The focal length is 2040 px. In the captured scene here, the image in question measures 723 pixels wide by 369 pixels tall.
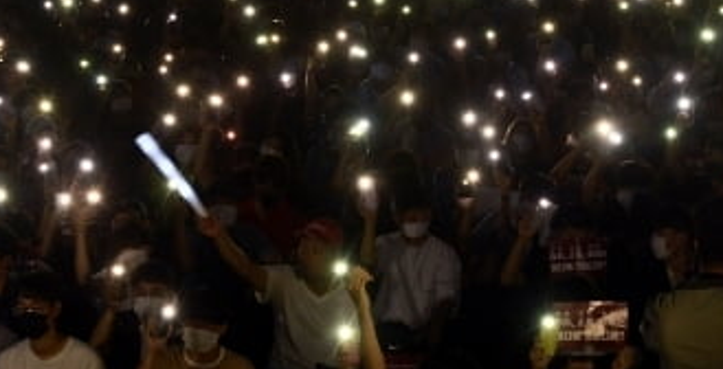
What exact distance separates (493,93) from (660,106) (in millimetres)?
1282

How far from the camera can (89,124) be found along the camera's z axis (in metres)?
15.3

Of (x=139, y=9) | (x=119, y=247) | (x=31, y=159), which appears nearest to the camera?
(x=119, y=247)

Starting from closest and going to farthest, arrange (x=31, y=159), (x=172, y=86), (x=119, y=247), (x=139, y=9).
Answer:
(x=119, y=247), (x=31, y=159), (x=172, y=86), (x=139, y=9)

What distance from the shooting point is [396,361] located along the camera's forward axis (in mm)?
8479

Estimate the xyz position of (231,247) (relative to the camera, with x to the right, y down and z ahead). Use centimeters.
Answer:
(-62, 30, 974)

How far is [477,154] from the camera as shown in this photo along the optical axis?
13353mm

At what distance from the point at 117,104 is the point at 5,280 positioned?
5.16 m

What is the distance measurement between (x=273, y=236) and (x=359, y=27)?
22.8 feet

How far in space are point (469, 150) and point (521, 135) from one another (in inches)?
14.9

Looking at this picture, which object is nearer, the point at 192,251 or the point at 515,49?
the point at 192,251

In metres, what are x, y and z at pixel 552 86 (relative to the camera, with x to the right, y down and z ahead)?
(1.47, -0.75, 15.75)

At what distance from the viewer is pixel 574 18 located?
18937mm

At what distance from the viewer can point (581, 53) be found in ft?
59.5

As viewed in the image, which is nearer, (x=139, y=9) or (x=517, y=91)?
(x=517, y=91)

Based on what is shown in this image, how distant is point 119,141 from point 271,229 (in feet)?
11.2

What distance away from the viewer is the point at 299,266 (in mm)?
9689

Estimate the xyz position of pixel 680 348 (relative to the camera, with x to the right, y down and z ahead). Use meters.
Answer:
(1.10, 0.56, 7.11)

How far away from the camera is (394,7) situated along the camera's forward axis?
20.2 m

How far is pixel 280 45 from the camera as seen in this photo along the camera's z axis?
18.8 metres

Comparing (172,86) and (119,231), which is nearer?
(119,231)

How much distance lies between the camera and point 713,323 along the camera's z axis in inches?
277

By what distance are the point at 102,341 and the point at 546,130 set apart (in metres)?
5.71
